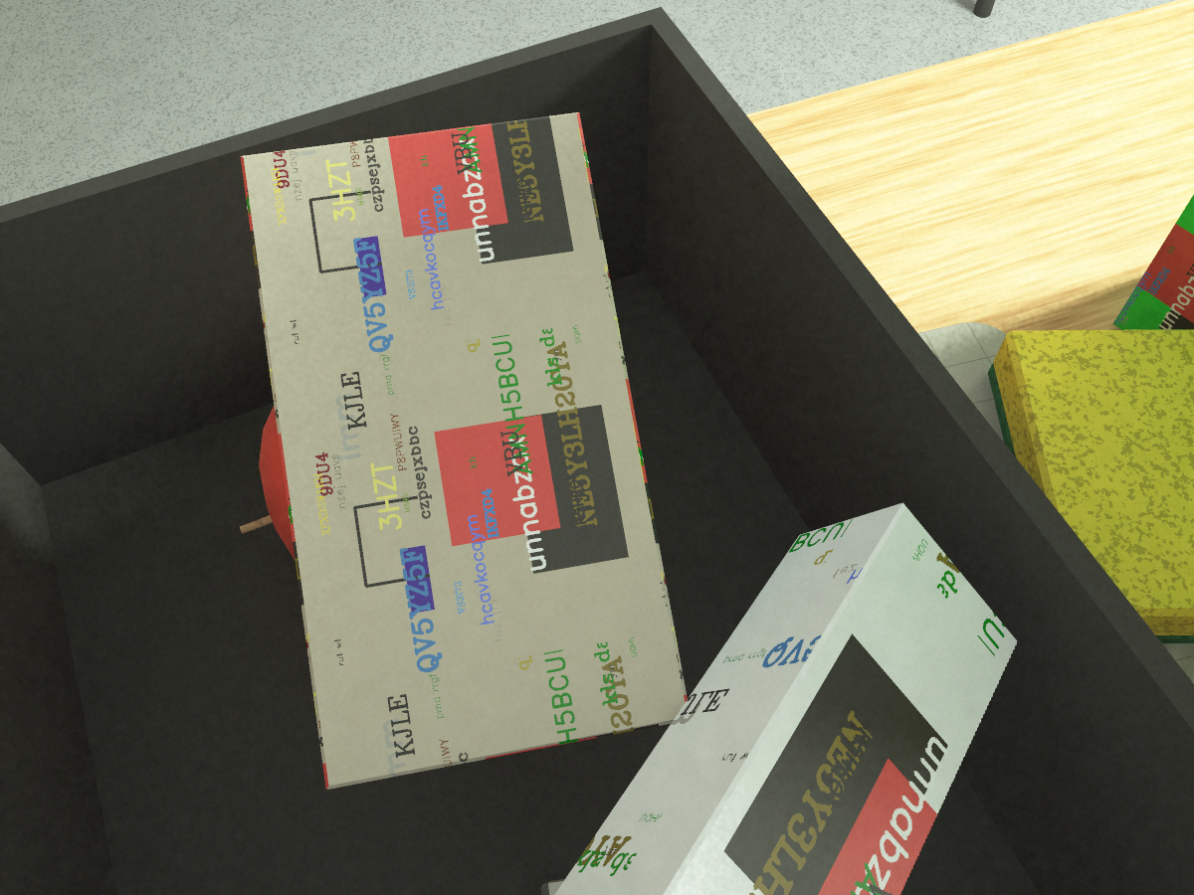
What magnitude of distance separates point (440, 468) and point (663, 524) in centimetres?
15.6

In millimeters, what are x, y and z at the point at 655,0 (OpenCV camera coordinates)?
(96, -740, 1741)

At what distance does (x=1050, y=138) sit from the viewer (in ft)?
1.584

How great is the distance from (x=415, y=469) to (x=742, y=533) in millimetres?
169

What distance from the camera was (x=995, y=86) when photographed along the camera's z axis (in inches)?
19.79

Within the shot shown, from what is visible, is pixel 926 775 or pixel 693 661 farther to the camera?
pixel 693 661

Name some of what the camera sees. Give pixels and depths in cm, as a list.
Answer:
- box (459, 448): 23.2 cm

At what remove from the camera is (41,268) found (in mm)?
314

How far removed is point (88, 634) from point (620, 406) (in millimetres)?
225

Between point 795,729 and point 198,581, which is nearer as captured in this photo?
point 795,729

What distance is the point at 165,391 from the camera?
1.234 ft

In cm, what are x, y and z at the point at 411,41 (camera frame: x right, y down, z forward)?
(-29.9, -65.5, 169.7)

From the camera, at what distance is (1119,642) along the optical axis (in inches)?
8.89

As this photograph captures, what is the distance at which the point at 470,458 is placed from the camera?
0.760 feet

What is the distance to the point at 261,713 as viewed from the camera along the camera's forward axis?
340mm

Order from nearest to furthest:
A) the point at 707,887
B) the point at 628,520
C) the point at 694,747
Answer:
1. the point at 707,887
2. the point at 694,747
3. the point at 628,520

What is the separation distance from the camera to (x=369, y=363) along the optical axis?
0.765 ft

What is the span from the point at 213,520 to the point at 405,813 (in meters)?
0.130
